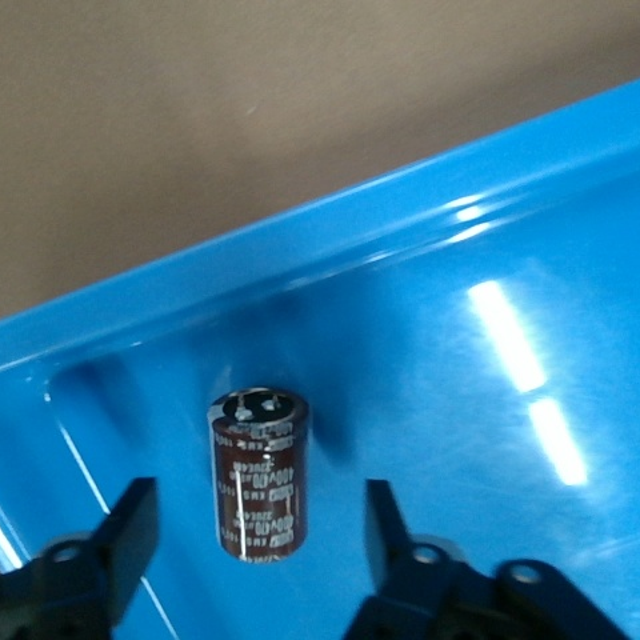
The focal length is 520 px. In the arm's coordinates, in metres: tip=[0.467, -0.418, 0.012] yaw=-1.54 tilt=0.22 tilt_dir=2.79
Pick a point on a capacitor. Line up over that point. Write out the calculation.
Capacitor: at (258, 476)
Spot straight below the gripper: (259, 521)
Error right in the picture ≈ 0.003 m
Error up in the picture ≈ 0.025 m
Picture right, in the arm's axes = (cos(yaw), sin(yaw)) = (cos(-1.54), sin(-1.54)) = (0.031, -1.000)
Picture up, in the arm's axes = (-sin(yaw), cos(yaw)) = (1.000, 0.031)
Move = error right · picture right + error up · picture up = 0.003 · (0.031, -1.000) + 0.025 · (1.000, 0.031) = (0.025, -0.002) m
Target = tip + move = (0.467, -0.418) + (0.025, -0.002) = (0.492, -0.420) m
Length of the move = √(0.025² + (-0.002)²) = 0.025 m
Lined up to begin with (within 0.02 m)? 0.025 ≥ 0.02, so no
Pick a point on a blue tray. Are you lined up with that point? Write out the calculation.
Blue tray: at (554, 334)
Spot straight below the gripper: (259, 521)
Error right in the picture ≈ 0.089 m
Error up in the picture ≈ 0.058 m
Picture right, in the arm's axes = (cos(yaw), sin(yaw)) = (cos(-1.54), sin(-1.54)) = (0.031, -1.000)
Picture up, in the arm's axes = (-sin(yaw), cos(yaw)) = (1.000, 0.031)
Move = error right · picture right + error up · picture up = 0.089 · (0.031, -1.000) + 0.058 · (1.000, 0.031) = (0.061, -0.087) m
Target = tip + move = (0.467, -0.418) + (0.061, -0.087) = (0.528, -0.505) m
Length of the move = √(0.061² + (-0.087)²) = 0.106 m
Lined up (within 0.02 m)? 0.106 ≥ 0.02, so no
